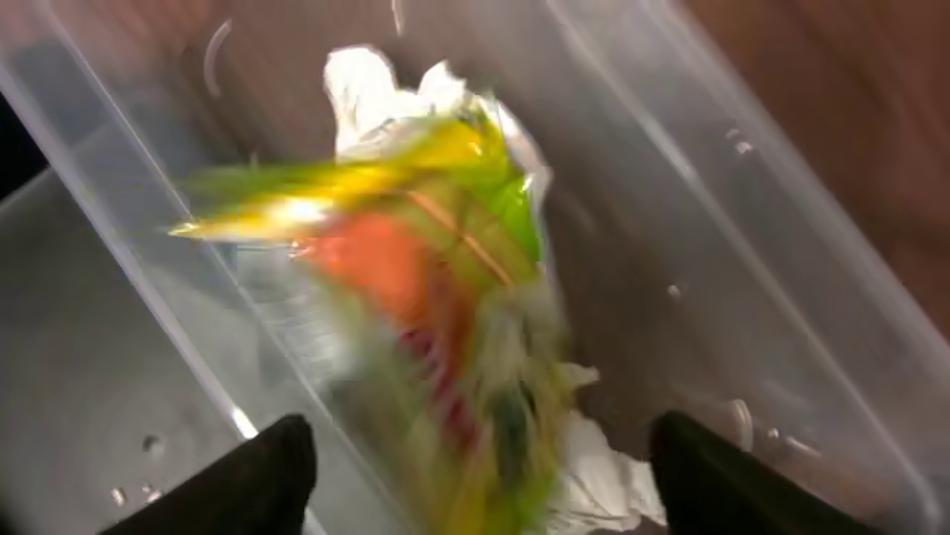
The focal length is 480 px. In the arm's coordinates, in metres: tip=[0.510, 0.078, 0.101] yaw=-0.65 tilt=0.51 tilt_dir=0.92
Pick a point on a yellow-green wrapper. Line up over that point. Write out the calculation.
Yellow-green wrapper: at (447, 195)
Spot straight below the gripper: (475, 384)
Error right in the picture ≈ -0.009 m
Error up in the picture ≈ 0.060 m
Picture right, in the arm's axes = (cos(yaw), sin(yaw)) = (cos(-0.65), sin(-0.65)) = (0.796, -0.605)
Picture up, in the arm's axes = (-sin(yaw), cos(yaw)) = (0.605, 0.796)
Move = error right × picture right + error up × picture up = -0.009 × (0.796, -0.605) + 0.060 × (0.605, 0.796) = (0.029, 0.053) m
Target = tip + move = (0.510, 0.078) + (0.029, 0.053) = (0.539, 0.131) m
Length of the move = √(0.029² + 0.053²) = 0.060 m
Lined up to begin with (within 0.02 m)? 0.060 ≥ 0.02, so no
